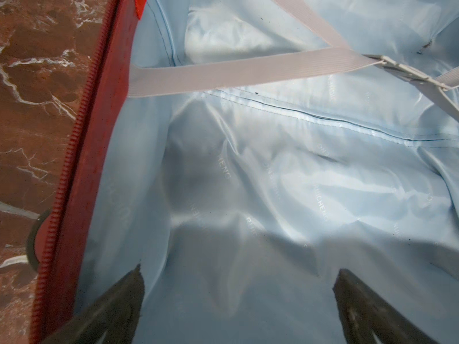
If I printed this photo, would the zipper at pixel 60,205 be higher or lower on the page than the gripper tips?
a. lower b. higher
b
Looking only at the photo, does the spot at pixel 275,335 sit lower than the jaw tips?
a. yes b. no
a
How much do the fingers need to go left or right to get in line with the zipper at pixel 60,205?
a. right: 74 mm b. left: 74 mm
b
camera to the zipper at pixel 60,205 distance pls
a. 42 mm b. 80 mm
b
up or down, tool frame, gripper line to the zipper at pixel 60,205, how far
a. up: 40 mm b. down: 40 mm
a
